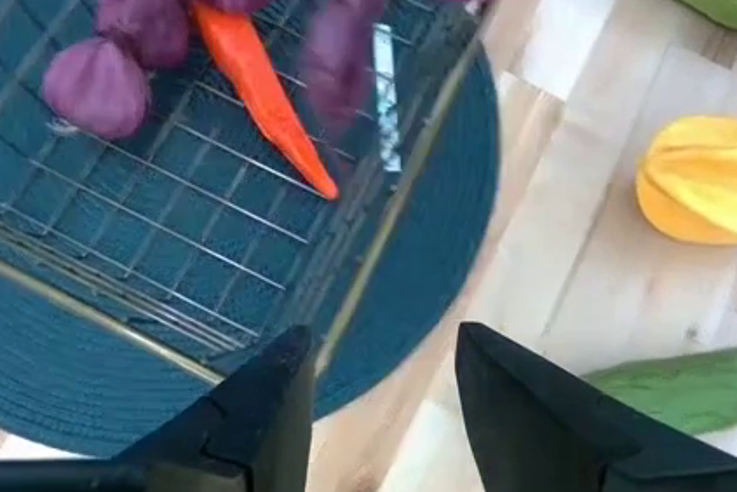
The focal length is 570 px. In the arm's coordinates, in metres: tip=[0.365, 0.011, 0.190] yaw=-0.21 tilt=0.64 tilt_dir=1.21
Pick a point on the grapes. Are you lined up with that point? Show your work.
Grapes: at (147, 11)
Spot straight below the gripper: (313, 393)
Error right in the image ≈ -0.091 m
Error up in the image ≈ 0.185 m
Image right, in the arm's axes = (cos(yaw), sin(yaw)) = (cos(-0.21), sin(-0.21)) = (0.978, -0.208)
Image up, in the arm's axes = (-sin(yaw), cos(yaw)) = (0.208, 0.978)
Move = error right × image right + error up × image up = -0.091 × (0.978, -0.208) + 0.185 × (0.208, 0.978) = (-0.051, 0.200) m
Target = tip + move = (0.365, 0.011) + (-0.051, 0.200) = (0.314, 0.211) m
Distance to move = √((-0.051)² + 0.200²) = 0.206 m
Lined up (within 0.02 m)? 0.206 ≥ 0.02, so no
